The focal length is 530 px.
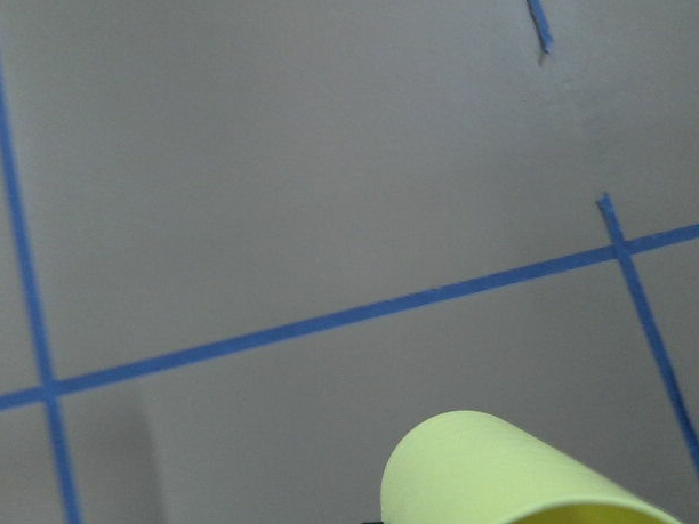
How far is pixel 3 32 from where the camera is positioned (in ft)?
1.288

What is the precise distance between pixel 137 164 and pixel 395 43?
0.676ft

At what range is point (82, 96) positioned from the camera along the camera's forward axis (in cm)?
38.5

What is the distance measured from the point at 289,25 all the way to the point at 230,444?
0.983 ft

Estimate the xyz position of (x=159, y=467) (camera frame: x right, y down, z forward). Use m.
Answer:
(-0.122, 0.132, 0.339)

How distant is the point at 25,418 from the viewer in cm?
34.3

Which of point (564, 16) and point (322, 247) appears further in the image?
point (564, 16)

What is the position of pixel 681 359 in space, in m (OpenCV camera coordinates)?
(0.222, 0.065, 0.352)

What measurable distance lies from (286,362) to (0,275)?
7.98 inches

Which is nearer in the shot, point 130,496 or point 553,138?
point 130,496

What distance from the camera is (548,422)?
1.131ft

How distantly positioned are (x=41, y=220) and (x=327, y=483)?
0.263m

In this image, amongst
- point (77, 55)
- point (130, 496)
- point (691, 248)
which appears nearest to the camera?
point (130, 496)

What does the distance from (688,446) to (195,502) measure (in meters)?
0.320

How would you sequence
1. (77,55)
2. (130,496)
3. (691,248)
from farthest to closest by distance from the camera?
(77,55) > (691,248) > (130,496)

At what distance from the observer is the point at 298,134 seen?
1.250 ft

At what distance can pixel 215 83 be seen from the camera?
387 mm

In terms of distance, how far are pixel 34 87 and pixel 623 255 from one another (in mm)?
434

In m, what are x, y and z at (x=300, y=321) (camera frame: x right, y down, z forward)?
(-0.033, 0.040, 0.356)

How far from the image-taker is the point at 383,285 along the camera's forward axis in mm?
361

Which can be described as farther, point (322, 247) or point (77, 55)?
point (77, 55)

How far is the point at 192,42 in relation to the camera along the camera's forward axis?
393mm

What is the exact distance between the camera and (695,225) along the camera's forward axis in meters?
0.370
